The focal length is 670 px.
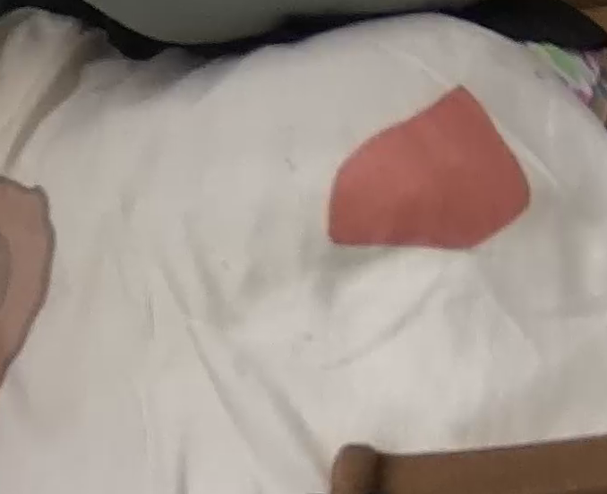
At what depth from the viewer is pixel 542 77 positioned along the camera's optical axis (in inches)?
9.66

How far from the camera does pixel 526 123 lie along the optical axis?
22.7 cm

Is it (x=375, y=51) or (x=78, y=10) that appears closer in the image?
(x=375, y=51)

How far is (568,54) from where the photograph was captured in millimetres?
300

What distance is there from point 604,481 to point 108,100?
0.225 meters

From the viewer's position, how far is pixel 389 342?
0.183 m

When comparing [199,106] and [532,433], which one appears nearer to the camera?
[532,433]

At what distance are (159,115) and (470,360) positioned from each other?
0.141 metres

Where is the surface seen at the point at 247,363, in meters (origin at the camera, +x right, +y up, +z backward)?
(-0.016, -0.033, -0.185)

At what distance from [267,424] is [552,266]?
0.103 metres

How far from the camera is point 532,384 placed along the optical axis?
0.173 meters

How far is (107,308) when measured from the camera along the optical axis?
20.2 centimetres

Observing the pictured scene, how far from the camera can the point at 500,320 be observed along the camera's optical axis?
0.610 ft

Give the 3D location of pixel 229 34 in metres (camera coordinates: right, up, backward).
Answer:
(-0.031, 0.089, -0.265)

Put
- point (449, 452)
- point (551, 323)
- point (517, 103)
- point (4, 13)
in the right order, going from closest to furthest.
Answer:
1. point (449, 452)
2. point (551, 323)
3. point (517, 103)
4. point (4, 13)

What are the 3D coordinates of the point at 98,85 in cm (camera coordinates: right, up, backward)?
(-9.0, 7.3, -27.7)

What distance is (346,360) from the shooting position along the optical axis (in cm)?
18.2

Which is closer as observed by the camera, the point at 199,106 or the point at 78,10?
the point at 199,106

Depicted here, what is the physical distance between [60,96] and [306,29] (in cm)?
10.9

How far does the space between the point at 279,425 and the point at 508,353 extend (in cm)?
6.8

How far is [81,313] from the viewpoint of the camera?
0.669 feet

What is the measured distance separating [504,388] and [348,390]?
0.142 feet

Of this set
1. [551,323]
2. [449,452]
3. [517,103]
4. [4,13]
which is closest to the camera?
[449,452]
